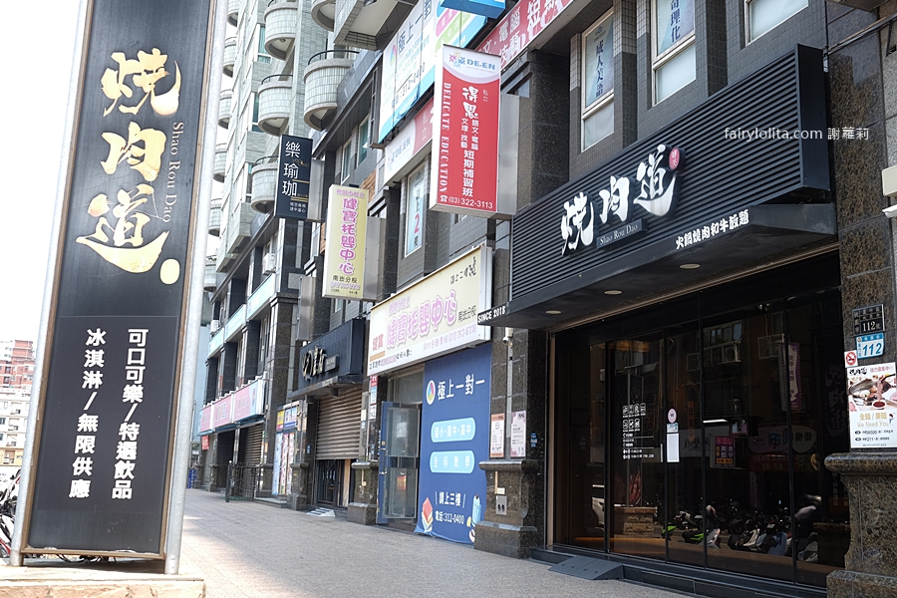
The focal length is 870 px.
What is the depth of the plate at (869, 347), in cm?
641.1
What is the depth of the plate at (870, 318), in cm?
644.6
